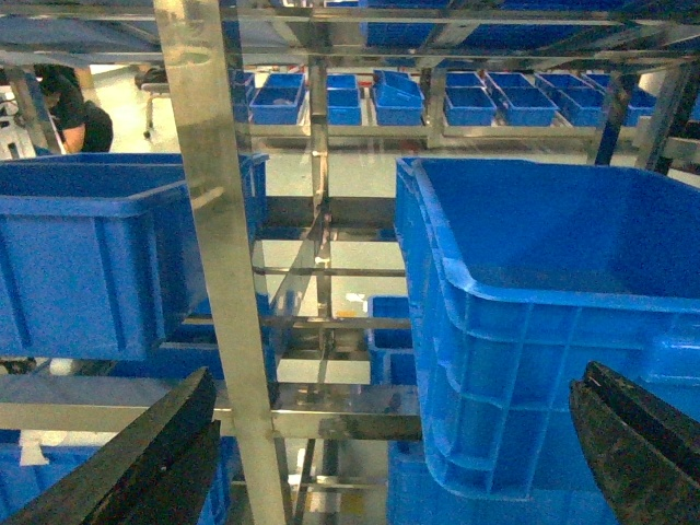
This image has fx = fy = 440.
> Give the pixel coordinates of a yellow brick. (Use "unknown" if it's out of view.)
unknown
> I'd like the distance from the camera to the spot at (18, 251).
42.2 centimeters
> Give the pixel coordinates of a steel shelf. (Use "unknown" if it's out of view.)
(224, 273)
